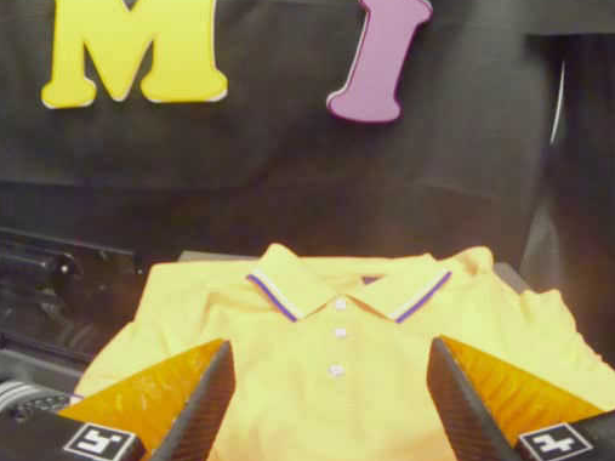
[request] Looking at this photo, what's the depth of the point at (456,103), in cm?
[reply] 61.7 cm.
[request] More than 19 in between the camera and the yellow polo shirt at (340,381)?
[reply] No.
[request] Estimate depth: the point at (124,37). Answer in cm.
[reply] 53.1 cm.
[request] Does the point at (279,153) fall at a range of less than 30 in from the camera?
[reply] Yes.
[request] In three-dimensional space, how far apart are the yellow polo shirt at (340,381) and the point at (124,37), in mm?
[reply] 656 mm.
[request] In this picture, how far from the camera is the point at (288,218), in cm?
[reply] 72.1 cm.
